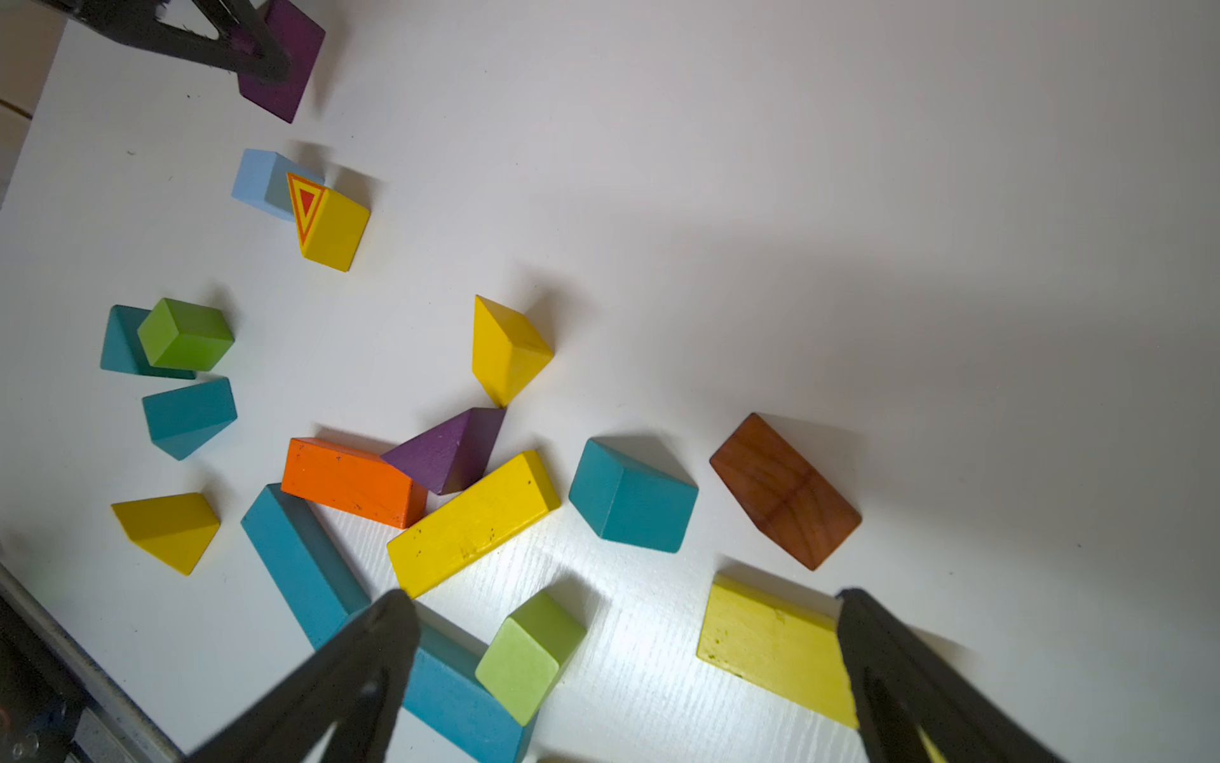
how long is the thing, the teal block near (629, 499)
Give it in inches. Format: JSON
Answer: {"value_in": 2.2}
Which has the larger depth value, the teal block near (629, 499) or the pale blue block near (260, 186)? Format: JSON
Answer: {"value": "pale blue block"}
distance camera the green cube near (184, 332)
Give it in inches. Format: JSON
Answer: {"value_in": 10.2}
